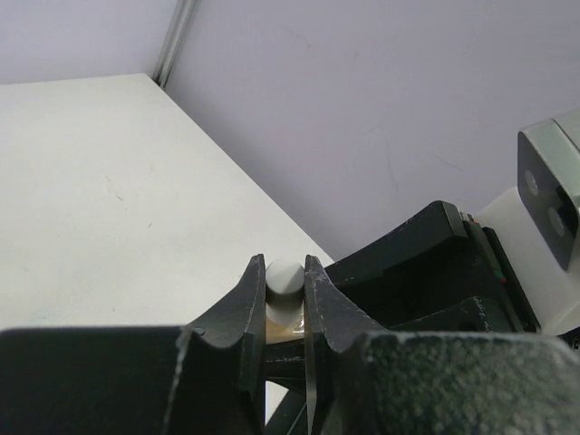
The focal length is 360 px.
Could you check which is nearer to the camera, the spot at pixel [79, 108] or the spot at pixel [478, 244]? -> The spot at pixel [478, 244].
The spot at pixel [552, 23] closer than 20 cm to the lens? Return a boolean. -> False
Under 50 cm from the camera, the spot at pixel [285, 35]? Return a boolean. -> False
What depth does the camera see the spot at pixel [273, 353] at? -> 16.0 cm.
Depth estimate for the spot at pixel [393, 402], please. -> 3.3 cm.
